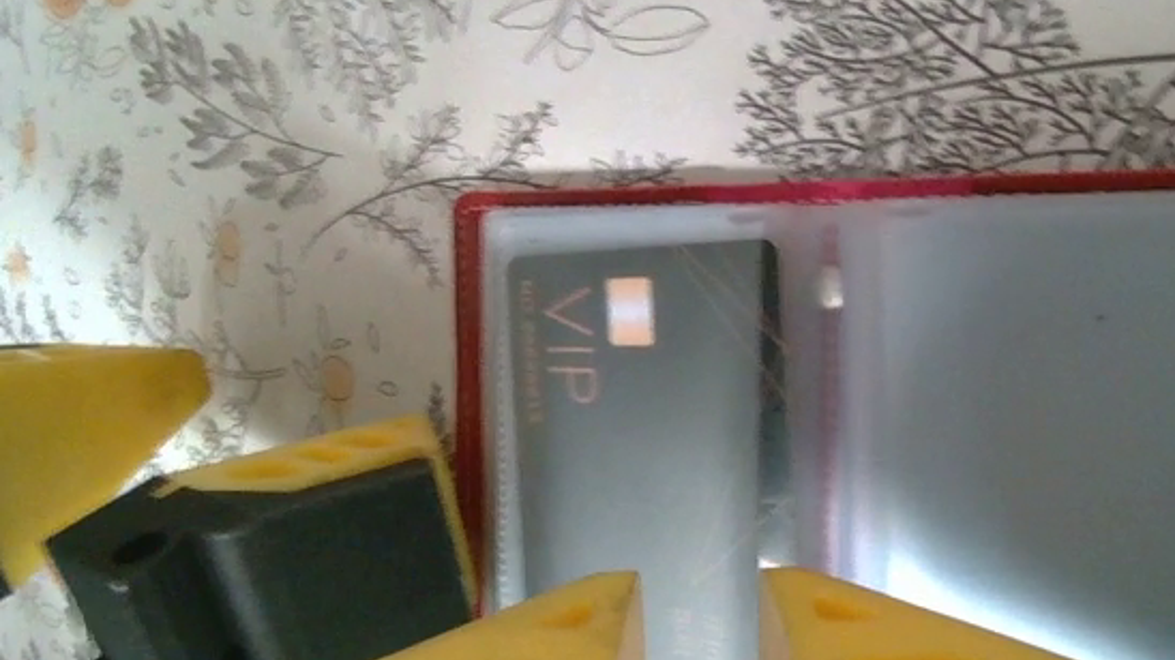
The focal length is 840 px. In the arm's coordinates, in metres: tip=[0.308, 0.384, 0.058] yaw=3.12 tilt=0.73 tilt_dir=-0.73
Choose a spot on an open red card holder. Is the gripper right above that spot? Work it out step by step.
Open red card holder: pixel (899, 185)
Going straight down, the gripper lands at: (839, 529)
Error right in the picture ≈ 0.009 m
Error up in the picture ≈ 0.050 m
Picture right, in the arm's axes = (cos(yaw), sin(yaw)) = (cos(3.12), sin(3.12)) = (-1.000, 0.022)
Picture up, in the arm's axes = (-sin(yaw), cos(yaw)) = (-0.022, -1.000)
Move = error right · picture right + error up · picture up = 0.009 · (-1.000, 0.022) + 0.050 · (-0.022, -1.000) = (-0.010, -0.050) m
Target = tip + move = (0.308, 0.384) + (-0.010, -0.050) = (0.298, 0.334) m
Length of the move = √((-0.010)² + (-0.050)²) = 0.051 m
Lined up (within 0.02 m)? 0.051 ≥ 0.02, so no
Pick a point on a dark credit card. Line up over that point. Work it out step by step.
Dark credit card: pixel (642, 418)
Going straight down, the gripper lands at: (839, 529)
Error right in the picture ≈ -0.032 m
Error up in the picture ≈ 0.015 m
Picture right, in the arm's axes = (cos(yaw), sin(yaw)) = (cos(3.12), sin(3.12)) = (-1.000, 0.022)
Picture up, in the arm's axes = (-sin(yaw), cos(yaw)) = (-0.022, -1.000)
Move = error right · picture right + error up · picture up = -0.032 · (-1.000, 0.022) + 0.015 · (-0.022, -1.000) = (0.032, -0.016) m
Target = tip + move = (0.308, 0.384) + (0.032, -0.016) = (0.340, 0.368) m
Length of the move = √(0.032² + (-0.016)²) = 0.036 m
Already lined up (within 0.02 m)? 0.036 ≥ 0.02, so no
